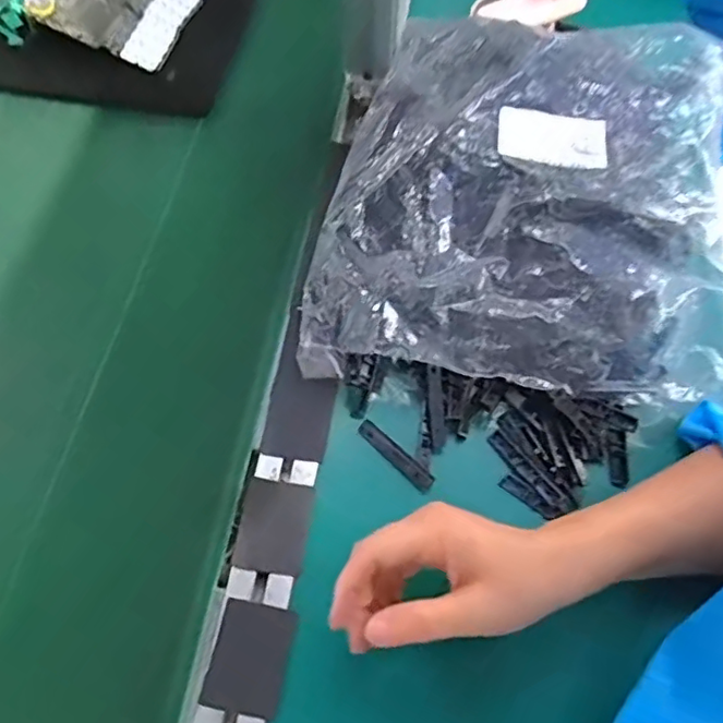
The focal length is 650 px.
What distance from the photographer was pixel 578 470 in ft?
1.43

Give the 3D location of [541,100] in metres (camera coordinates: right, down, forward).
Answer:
(0.139, -0.201, 0.491)

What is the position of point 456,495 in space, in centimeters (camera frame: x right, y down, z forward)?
(6.5, 9.1, 44.0)

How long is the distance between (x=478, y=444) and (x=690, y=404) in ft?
0.49

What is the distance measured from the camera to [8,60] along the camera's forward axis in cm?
63.7

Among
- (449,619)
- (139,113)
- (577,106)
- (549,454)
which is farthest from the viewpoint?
(139,113)

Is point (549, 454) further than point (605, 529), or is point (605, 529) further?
point (549, 454)

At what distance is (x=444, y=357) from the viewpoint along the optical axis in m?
0.45

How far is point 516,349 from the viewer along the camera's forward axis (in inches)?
17.56

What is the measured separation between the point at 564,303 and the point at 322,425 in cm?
18.9

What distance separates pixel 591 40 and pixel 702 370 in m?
0.28

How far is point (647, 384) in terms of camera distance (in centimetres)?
45.6

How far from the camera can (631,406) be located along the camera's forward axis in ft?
1.43

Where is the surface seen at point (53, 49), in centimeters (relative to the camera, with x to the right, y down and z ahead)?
(-30.7, -31.2, 64.3)

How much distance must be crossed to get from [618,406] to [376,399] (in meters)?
0.17

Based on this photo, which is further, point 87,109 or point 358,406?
point 87,109

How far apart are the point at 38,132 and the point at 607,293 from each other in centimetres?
53.8

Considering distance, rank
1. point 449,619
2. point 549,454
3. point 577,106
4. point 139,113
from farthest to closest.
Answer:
point 139,113
point 577,106
point 549,454
point 449,619

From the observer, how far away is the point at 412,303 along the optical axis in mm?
450

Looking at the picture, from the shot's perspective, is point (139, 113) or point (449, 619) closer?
point (449, 619)

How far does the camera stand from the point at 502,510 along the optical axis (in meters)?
0.44

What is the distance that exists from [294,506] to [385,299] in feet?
0.51

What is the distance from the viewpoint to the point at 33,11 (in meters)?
0.60
